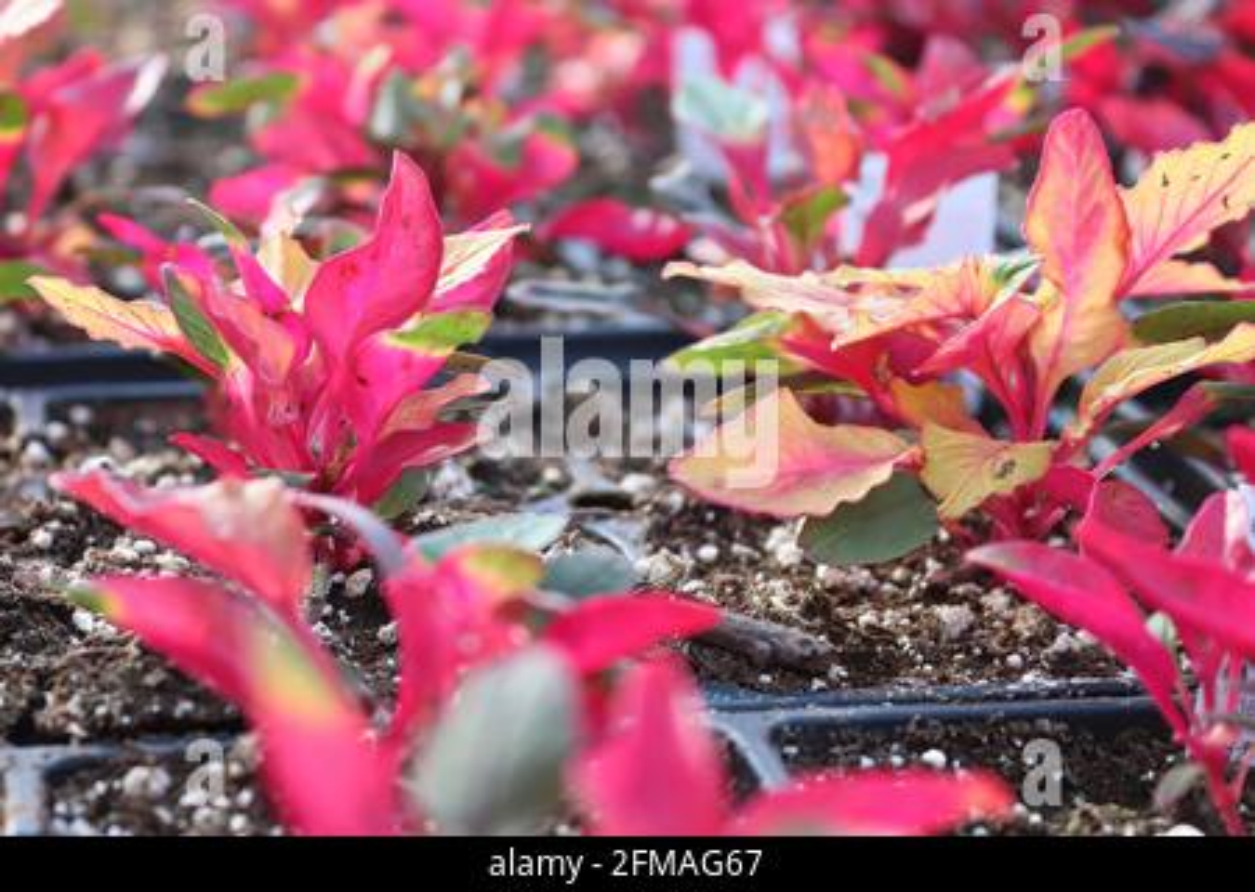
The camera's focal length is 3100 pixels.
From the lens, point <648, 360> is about 51 centimeters away.
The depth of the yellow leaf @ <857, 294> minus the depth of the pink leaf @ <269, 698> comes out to 10 centimeters.
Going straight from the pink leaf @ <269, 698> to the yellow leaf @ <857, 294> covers 13 centimeters.
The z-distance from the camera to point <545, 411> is 48 centimeters.
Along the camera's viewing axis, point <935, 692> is 39 centimeters out.
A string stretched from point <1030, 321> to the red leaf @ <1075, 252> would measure 1 centimeter.
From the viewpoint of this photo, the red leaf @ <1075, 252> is 39 centimeters away.
